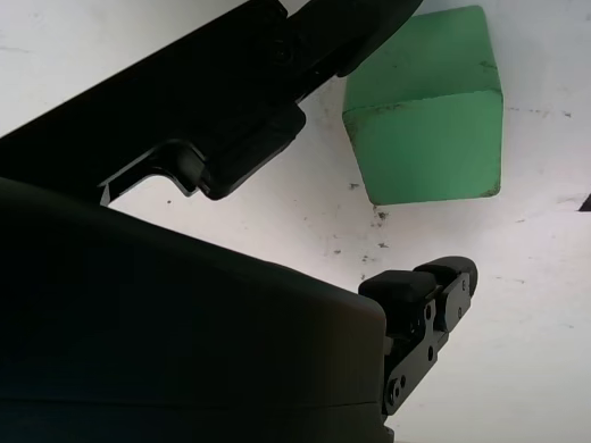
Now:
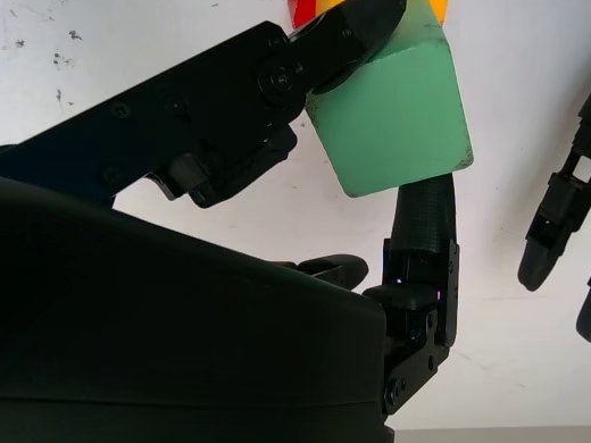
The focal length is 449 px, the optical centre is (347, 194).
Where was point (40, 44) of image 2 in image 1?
[353, 252]
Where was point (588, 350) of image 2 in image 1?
out of view
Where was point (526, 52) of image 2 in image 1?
out of view
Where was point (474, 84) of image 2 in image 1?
out of view
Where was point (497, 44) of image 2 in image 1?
out of view
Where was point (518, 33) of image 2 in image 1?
out of view
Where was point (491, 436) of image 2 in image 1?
out of view
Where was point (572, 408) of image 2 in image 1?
out of view
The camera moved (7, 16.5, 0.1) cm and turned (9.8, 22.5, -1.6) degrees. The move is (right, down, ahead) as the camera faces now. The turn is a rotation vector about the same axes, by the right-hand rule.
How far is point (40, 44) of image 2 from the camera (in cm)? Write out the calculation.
In image 1: (353, 252)
Lens distortion: small
With the camera's turn undone = (353, 252) rotated by (-9.8, -22.5, 1.6) degrees = (161, 339)
Parallax in y = 339 - 44 = 295 px
Pixels from centre = 339 - 194 = 145 px
Depth = (focal length × move down - pixels from centre × move ahead) / parallax = (449 × 16.5 - 145 × 0.1) / 295 = (7408.5 - 14.5) / 295 = 7394 / 295 = 25.1 cm
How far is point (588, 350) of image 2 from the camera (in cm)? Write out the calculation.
In image 1: out of view, so can't triangulate
Depth by eye ≈ 58.8 cm
